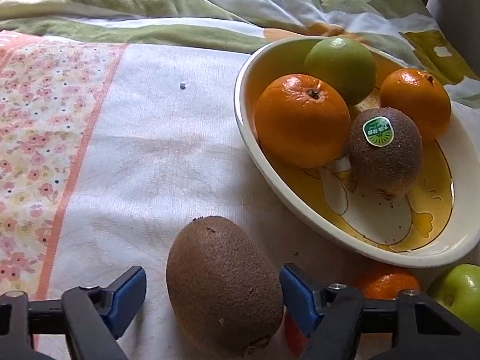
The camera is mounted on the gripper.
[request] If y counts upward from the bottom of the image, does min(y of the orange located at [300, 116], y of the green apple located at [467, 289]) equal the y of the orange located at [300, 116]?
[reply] No
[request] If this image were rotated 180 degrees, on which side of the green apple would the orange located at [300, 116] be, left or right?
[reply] Right
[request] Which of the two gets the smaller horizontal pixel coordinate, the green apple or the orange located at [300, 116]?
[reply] The orange
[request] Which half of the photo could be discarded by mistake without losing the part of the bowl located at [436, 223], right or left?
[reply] Left
